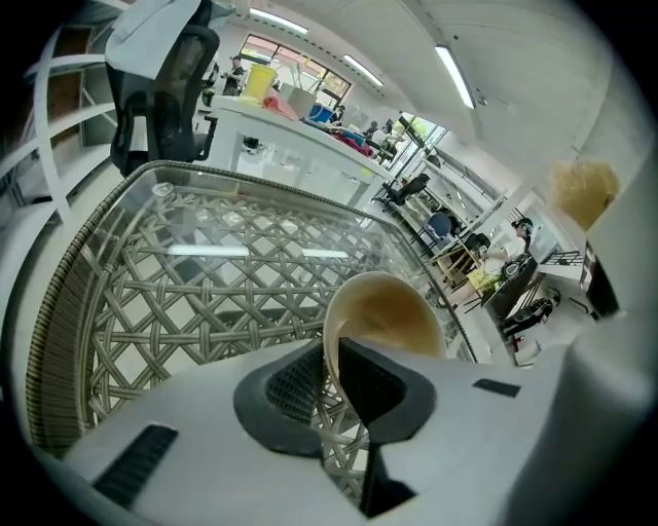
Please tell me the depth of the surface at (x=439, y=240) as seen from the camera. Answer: 2.495 m
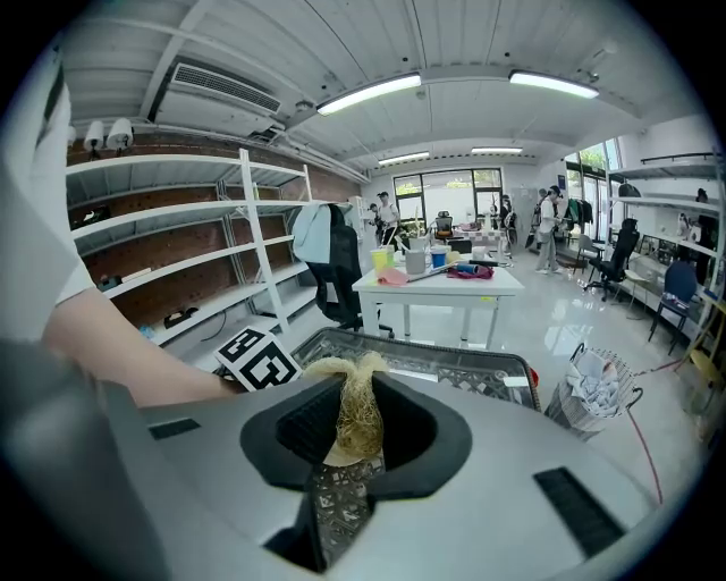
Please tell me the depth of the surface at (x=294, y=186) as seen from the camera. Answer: 2.689 m
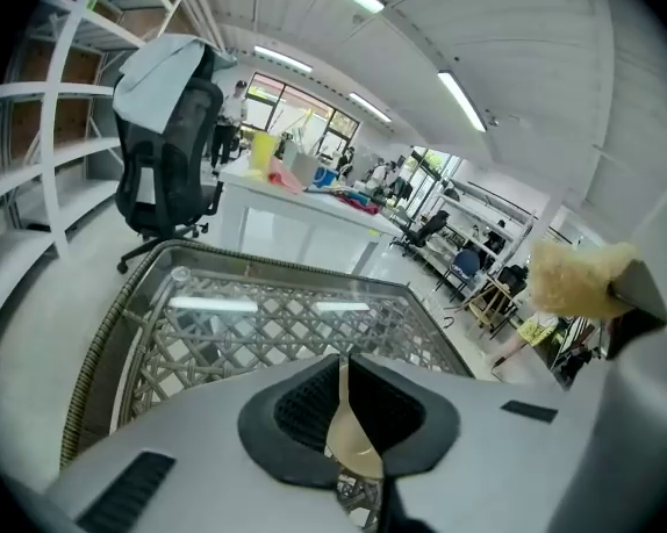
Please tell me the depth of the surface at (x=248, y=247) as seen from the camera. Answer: 1.446 m
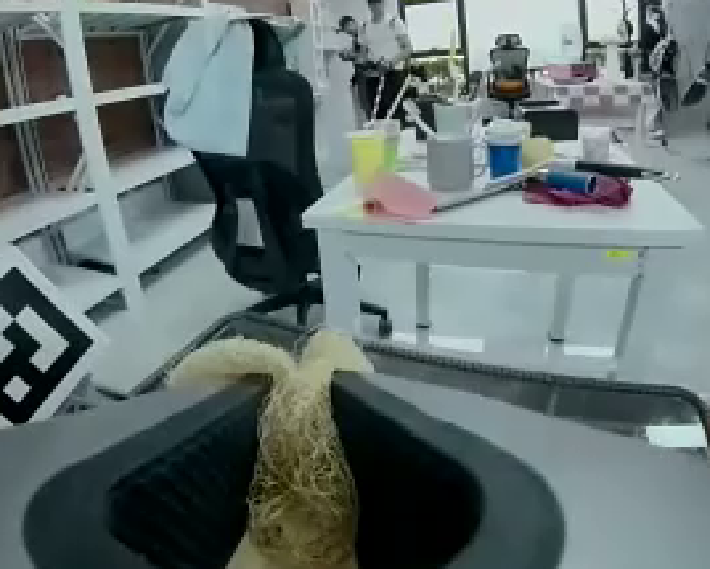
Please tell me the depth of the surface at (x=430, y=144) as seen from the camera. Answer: 0.676 m
